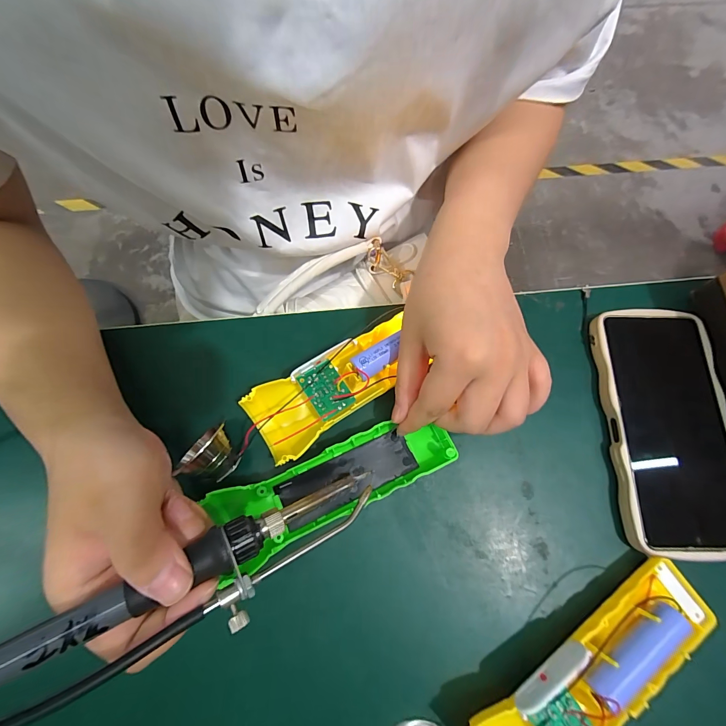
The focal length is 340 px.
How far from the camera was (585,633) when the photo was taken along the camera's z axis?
19.1cm

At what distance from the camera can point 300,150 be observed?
0.684ft

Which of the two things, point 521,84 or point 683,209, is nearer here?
point 521,84

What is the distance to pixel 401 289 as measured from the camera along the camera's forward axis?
0.282 m

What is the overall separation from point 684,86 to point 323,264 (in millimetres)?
2048

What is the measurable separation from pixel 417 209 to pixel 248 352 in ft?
0.649

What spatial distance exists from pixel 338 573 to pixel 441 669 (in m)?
0.082

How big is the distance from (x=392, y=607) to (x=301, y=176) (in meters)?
0.284

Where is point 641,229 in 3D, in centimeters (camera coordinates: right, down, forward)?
(97.6, -46.3, 121.5)

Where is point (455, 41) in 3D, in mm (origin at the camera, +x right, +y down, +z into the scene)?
(47, -162, 179)

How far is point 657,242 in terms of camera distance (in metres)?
1.189

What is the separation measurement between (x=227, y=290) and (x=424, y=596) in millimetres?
310

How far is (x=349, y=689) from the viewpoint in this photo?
196mm

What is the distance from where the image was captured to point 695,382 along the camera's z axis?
0.258 metres

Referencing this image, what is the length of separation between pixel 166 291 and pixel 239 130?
1.060 metres

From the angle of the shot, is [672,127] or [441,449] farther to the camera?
[672,127]

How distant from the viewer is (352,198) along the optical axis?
264mm

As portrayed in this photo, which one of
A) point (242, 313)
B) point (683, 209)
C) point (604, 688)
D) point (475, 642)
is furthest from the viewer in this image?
point (683, 209)

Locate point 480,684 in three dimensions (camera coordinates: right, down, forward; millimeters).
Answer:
(70, 192, 196)

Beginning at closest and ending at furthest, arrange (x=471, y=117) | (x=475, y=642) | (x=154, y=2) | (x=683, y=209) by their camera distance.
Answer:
(x=154, y=2) → (x=475, y=642) → (x=471, y=117) → (x=683, y=209)

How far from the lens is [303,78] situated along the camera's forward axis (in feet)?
0.554

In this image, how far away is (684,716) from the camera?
19.8cm

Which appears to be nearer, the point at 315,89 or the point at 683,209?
the point at 315,89
